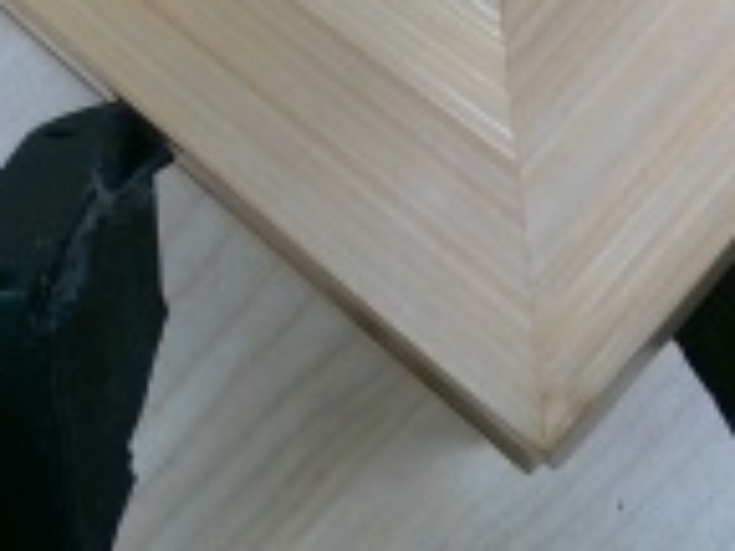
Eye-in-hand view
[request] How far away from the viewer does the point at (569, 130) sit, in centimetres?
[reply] 9 centimetres.
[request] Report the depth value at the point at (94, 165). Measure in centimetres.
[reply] Estimated at 9 centimetres.
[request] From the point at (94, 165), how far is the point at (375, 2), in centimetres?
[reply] Around 3 centimetres, point to point.
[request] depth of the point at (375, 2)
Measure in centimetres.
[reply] Approximately 9 centimetres.
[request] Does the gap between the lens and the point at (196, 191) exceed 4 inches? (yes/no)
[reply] Yes.
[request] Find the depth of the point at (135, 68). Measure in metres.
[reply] The camera is 0.10 metres from the point at (135, 68).
